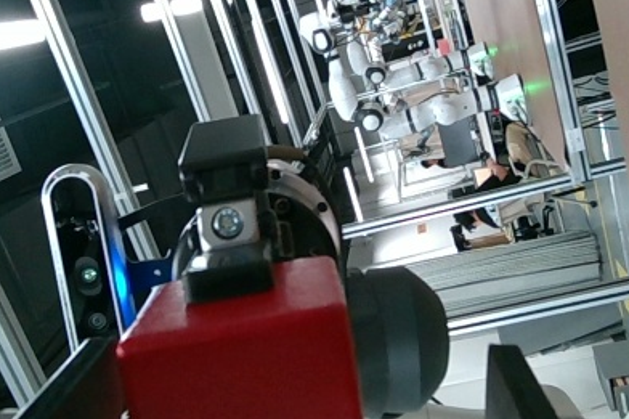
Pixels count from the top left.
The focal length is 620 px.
Input: Lateral offset direction of the red block relative to the TCP: left or right?
Output: Left
